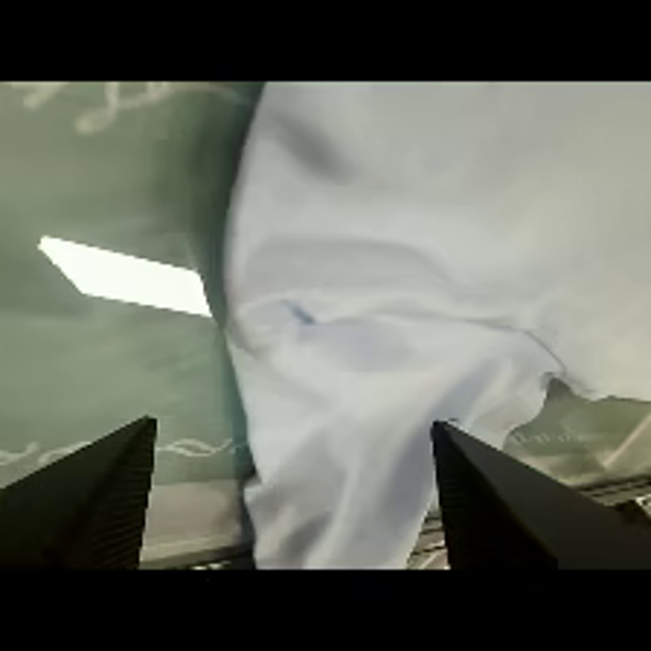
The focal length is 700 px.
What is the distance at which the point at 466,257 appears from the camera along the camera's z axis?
248 mm

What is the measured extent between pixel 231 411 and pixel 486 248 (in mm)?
109

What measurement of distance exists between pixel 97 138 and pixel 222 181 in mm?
35

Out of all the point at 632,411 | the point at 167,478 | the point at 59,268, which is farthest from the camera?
the point at 632,411

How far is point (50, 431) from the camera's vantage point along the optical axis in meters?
0.21

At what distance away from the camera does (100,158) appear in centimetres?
15.6

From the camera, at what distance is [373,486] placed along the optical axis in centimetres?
35.1

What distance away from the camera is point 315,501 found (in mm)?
328

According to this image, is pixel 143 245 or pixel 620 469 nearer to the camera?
pixel 143 245

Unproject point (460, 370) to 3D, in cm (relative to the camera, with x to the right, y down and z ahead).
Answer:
(7.0, 1.5, 31.2)

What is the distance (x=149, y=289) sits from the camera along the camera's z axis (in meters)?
0.19

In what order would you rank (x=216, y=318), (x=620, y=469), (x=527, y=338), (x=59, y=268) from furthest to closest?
(x=620, y=469) > (x=527, y=338) > (x=216, y=318) > (x=59, y=268)

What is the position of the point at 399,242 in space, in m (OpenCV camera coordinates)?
(0.031, -0.030, 0.222)

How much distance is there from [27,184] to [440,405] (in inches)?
8.75

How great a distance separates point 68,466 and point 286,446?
189 millimetres

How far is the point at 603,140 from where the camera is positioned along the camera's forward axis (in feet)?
0.81

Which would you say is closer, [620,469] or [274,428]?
[274,428]

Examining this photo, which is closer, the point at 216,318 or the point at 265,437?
the point at 216,318

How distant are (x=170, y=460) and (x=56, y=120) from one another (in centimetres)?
14.2

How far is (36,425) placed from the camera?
0.21m

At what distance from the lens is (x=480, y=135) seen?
209 millimetres

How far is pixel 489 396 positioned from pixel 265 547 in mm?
132

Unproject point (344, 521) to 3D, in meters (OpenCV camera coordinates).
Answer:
(0.021, 0.096, 0.362)
